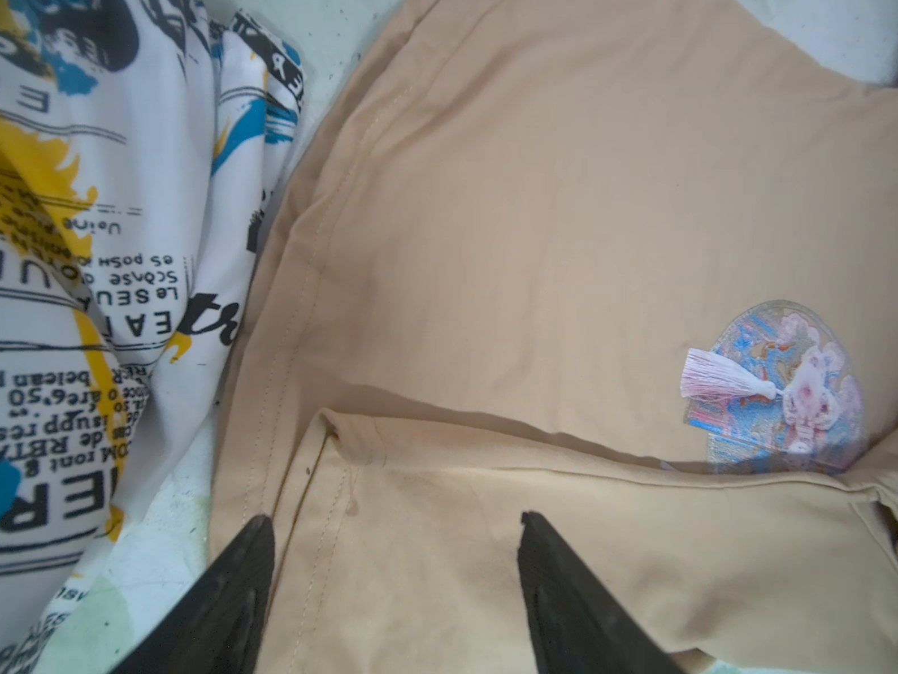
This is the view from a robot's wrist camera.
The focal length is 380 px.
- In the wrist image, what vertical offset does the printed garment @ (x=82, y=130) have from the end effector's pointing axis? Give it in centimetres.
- In the eye-in-hand camera, the up/down gap between the gripper's aim and the printed garment @ (x=82, y=130) is 8.5 centimetres up.
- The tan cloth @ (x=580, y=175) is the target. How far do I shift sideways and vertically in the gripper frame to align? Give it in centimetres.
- To line the gripper up with the tan cloth @ (x=580, y=175) in its own frame, it should move 9.0 centimetres to the right and 6.5 centimetres up.
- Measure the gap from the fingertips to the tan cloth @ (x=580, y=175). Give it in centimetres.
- The straight-line distance between the gripper tips and the tan cloth @ (x=580, y=175) is 17.2 centimetres.
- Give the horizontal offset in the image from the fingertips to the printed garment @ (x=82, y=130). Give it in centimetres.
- The left-right offset of the printed garment @ (x=82, y=130) with respect to the end effector is 7.9 centimetres to the left.
